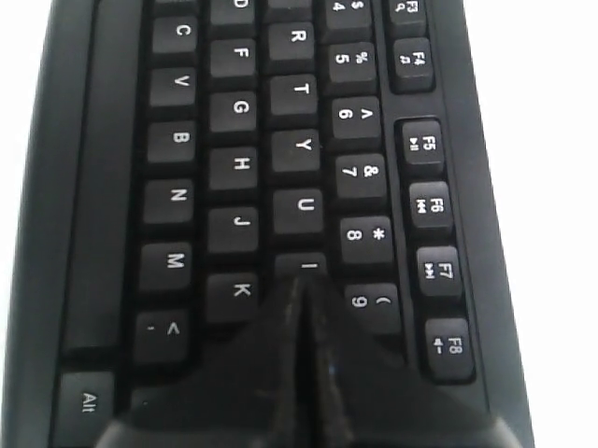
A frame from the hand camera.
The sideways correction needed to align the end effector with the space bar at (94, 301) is 2.3 inches left.
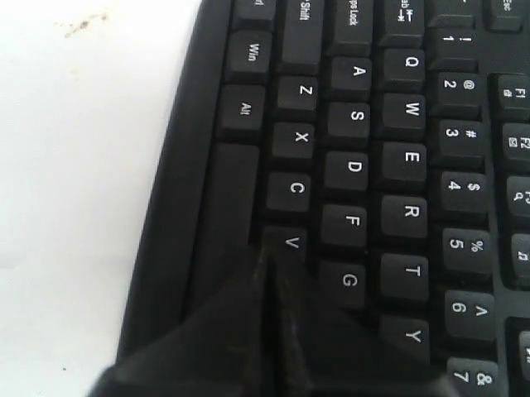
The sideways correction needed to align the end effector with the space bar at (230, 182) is 0.5 inches left.
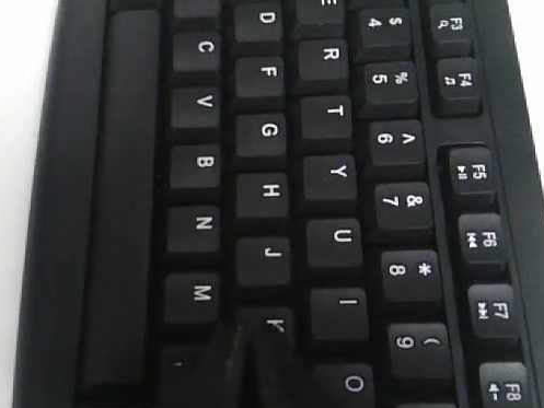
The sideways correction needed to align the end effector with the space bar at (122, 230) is 1.3 inches left.
